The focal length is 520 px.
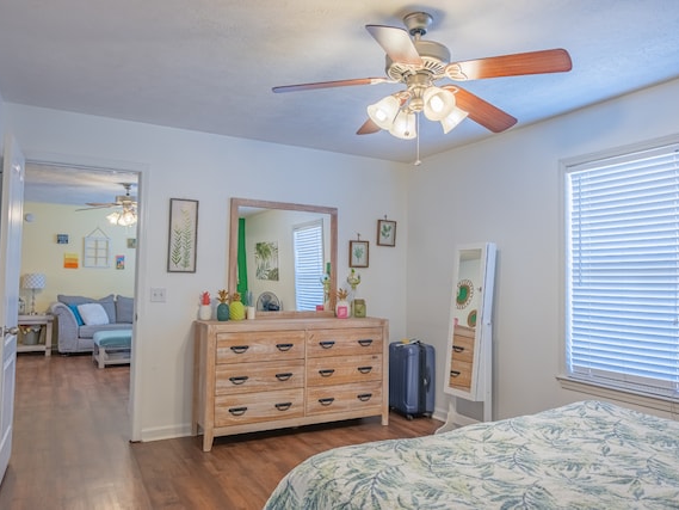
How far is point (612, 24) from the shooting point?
2311mm

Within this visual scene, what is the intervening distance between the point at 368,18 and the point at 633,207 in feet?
6.57

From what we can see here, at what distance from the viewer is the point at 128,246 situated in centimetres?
906

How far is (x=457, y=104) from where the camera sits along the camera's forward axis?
247 cm

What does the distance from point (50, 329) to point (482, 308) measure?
22.3 feet

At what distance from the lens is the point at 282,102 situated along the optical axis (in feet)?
11.3

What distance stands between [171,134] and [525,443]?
11.2ft

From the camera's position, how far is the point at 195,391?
4.09 m

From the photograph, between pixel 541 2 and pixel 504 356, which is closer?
pixel 541 2

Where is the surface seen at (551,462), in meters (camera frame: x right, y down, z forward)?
(0.71, 0.69, 1.73)

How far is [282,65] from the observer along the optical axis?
2856 mm

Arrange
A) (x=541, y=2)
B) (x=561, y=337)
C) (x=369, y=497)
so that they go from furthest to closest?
(x=561, y=337) > (x=541, y=2) > (x=369, y=497)

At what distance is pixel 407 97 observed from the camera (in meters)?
2.39

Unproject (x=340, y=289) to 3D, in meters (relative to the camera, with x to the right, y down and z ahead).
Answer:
(0.01, 0.32, 4.81)

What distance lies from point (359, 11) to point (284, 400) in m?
2.81

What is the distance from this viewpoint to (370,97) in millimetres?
3305

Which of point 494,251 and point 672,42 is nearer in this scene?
point 672,42

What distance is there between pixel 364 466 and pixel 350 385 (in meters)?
2.64

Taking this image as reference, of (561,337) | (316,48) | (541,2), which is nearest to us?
(541,2)

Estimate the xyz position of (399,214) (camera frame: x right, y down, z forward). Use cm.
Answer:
(59, -40, 516)

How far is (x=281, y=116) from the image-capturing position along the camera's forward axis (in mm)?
3751

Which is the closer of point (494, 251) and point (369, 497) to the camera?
point (369, 497)

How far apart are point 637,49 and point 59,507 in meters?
3.77
